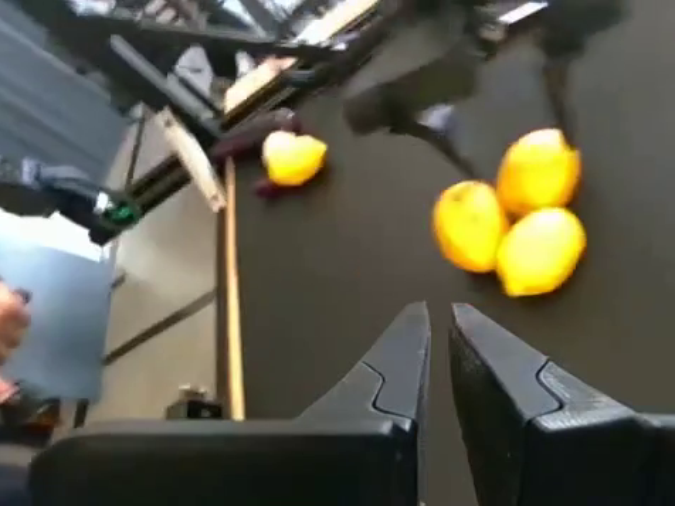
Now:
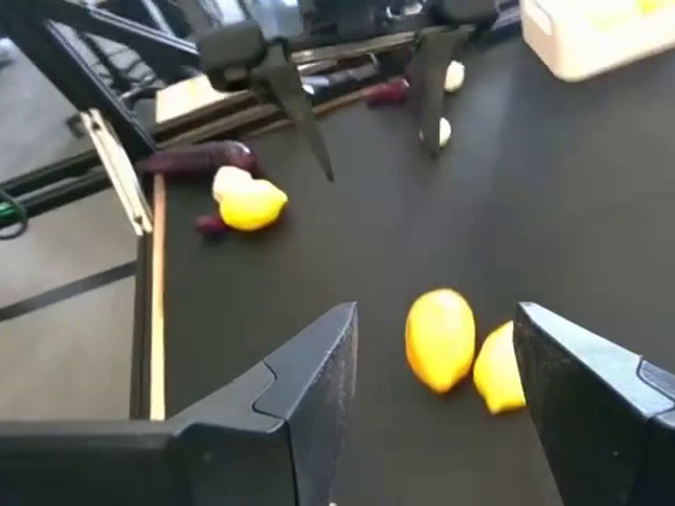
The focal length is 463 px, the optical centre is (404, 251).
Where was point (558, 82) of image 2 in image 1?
out of view
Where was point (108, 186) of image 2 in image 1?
[189, 176]
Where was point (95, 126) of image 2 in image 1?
[168, 123]
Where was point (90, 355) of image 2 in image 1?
hidden
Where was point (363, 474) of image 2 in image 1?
hidden
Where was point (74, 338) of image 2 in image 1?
hidden
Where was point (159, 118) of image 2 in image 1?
[225, 111]
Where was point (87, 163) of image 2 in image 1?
[176, 162]
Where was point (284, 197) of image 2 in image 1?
[324, 146]
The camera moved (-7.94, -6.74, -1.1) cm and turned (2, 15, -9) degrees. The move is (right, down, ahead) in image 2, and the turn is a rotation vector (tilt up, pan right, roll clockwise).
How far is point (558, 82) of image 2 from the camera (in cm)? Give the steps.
Same point in image 1: out of view, so can't triangulate
Depth ≈ 56.9 cm
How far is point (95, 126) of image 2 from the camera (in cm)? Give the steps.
Same point in image 1: (168, 123)
Lens distortion: small
Corrected for the turn = (168, 123) rotated by (-2, -15, 9) degrees = (20, 66)
Shift in x = 20 − 95 = -75 px
Pixels from centre = 20 − 404 = -384 px
Depth = (focal length × move right − pixels from centre × move ahead) ÷ shift = (463 × (-7.94) − (-384) × (-1.1)) ÷ (-75) = (-3676.22 − 422.4) ÷ (-75) = -4098.62 ÷ (-75) = 54.6 cm
